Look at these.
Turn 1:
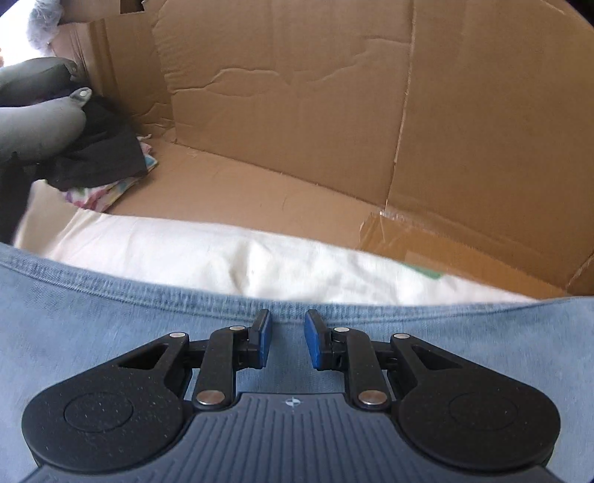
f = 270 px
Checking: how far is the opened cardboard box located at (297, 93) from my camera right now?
Close to 9.1 inches.
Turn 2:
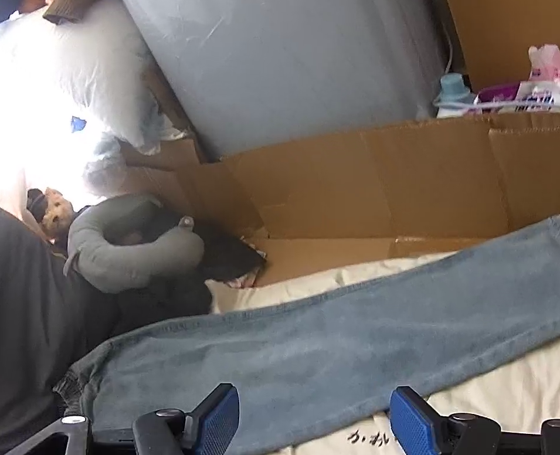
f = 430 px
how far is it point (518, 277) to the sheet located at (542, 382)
Roughly 6.6 inches.
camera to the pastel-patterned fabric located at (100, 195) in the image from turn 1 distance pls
Estimated at 10.1 inches.
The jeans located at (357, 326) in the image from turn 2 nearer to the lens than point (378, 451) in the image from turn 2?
no
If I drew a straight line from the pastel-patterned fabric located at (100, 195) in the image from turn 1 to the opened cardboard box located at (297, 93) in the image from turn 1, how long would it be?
They're about 9.5 inches apart.
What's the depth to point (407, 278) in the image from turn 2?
Somewhere near 25.9 inches.
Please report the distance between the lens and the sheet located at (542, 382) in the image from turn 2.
Its depth is about 17.3 inches.
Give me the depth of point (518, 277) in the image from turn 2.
About 21.8 inches.
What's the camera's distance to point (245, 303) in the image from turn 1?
5.7 inches from the camera.
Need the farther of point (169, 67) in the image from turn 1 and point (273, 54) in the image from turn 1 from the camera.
It would be point (169, 67) in the image from turn 1.
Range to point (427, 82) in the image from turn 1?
Looks like 6.5 inches.
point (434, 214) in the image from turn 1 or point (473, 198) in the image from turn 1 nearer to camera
Point (473, 198) in the image from turn 1 is in front.
